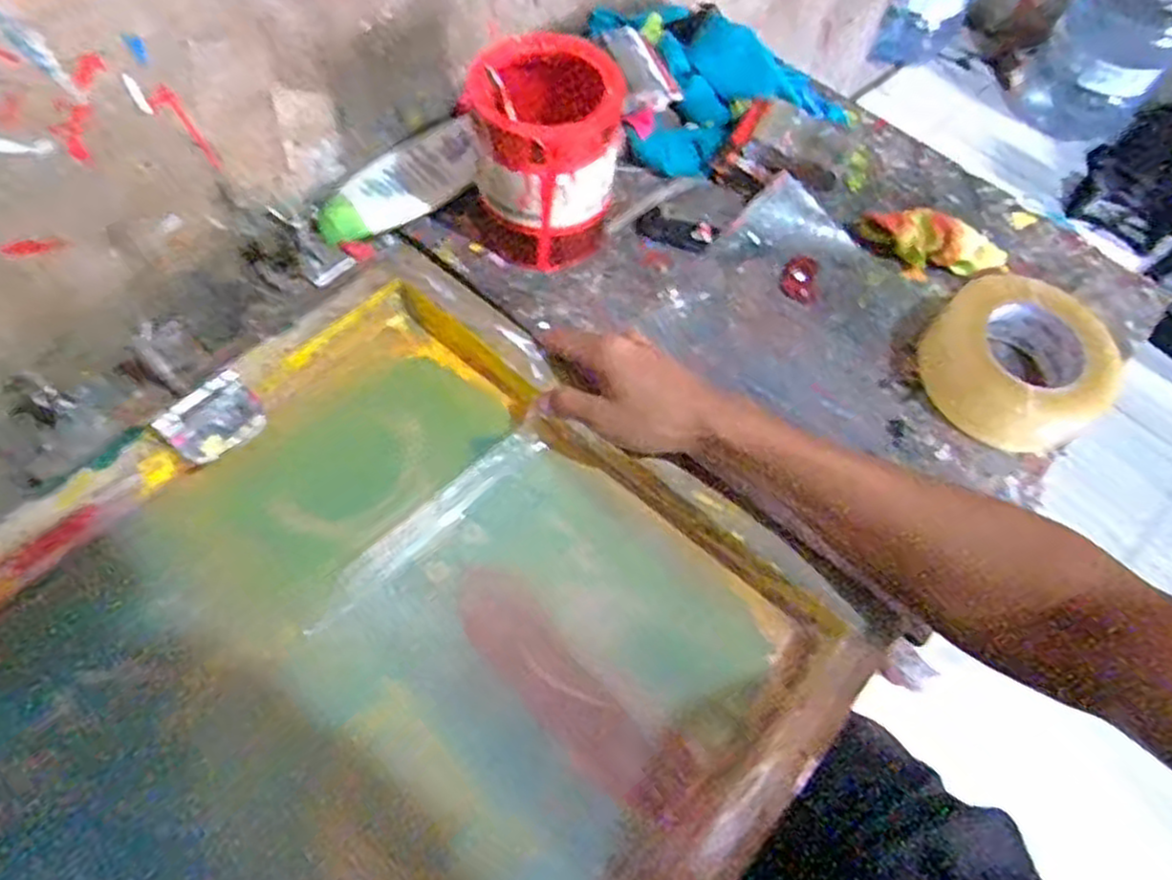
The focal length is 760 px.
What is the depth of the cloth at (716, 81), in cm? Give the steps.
Opposite edges: (588, 19), (848, 121)
True size ≈ 26.4 cm
Size in pixels = √((848 − 588)² + (121 − 19)²) = 279 px
Depth = focal length × true size ÷ size in pixels = 760 × 26.4 ÷ 279 = 71.9 cm
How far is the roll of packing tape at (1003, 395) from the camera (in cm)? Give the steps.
Opposite edges: (953, 295), (1086, 428)
True size ≈ 14.4 cm
Size in pixels = √((1086 − 953)² + (428 − 295)²) = 188 px
Depth = focal length × true size ÷ size in pixels = 760 × 14.4 ÷ 188 = 58.2 cm
